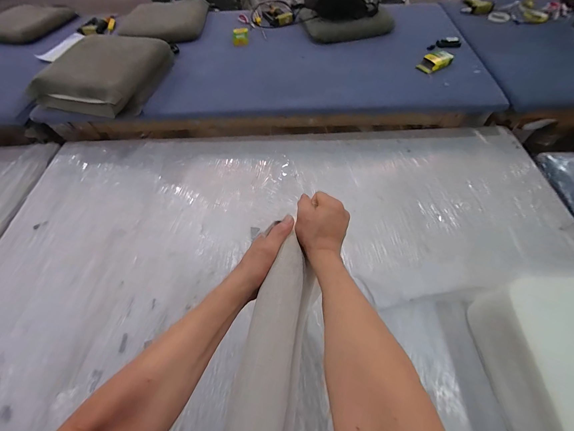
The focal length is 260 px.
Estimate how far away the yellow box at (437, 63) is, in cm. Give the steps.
Endpoints: (416, 69), (451, 54)
Actual span ≈ 17.4 cm
Span in pixels = sqrt((451 - 416)^2 + (69 - 54)^2) = 38 px
Depth = focal length * actual span / span in pixels = 260 * 17.4 / 38 = 119.1 cm
